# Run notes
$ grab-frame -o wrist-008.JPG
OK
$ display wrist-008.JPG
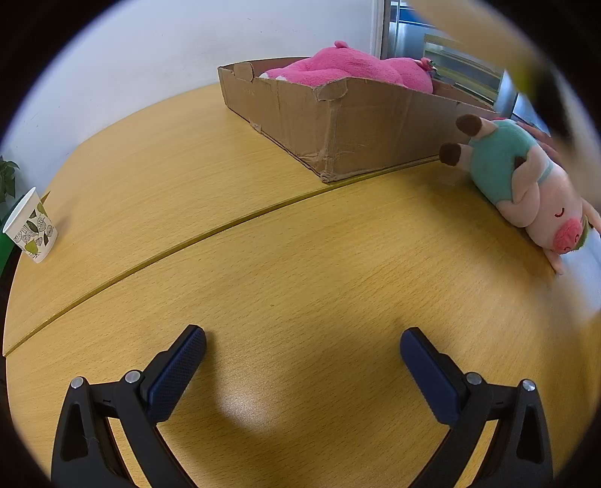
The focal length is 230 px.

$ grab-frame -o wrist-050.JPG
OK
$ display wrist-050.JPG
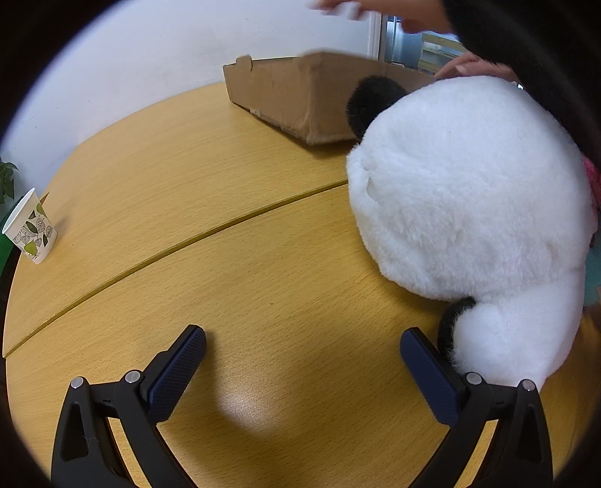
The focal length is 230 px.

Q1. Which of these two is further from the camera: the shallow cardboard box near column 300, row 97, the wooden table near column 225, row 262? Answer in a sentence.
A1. Seen from the camera, of the shallow cardboard box near column 300, row 97 and the wooden table near column 225, row 262 the further one is the shallow cardboard box.

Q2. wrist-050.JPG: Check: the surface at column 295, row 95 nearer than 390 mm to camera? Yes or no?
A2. yes

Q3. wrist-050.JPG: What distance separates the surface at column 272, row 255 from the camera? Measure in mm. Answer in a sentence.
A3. The range from the camera to the surface at column 272, row 255 is 148 mm.

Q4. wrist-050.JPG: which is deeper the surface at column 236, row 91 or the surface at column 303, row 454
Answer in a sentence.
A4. Of the two, the surface at column 236, row 91 and the surface at column 303, row 454, the farther is the surface at column 236, row 91.

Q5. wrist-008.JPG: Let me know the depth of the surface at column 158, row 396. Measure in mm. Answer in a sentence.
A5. Along the camera's viewing axis, the surface at column 158, row 396 is 60 mm out.

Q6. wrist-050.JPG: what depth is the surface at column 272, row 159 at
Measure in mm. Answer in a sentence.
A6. Along the camera's viewing axis, the surface at column 272, row 159 is 214 mm out.

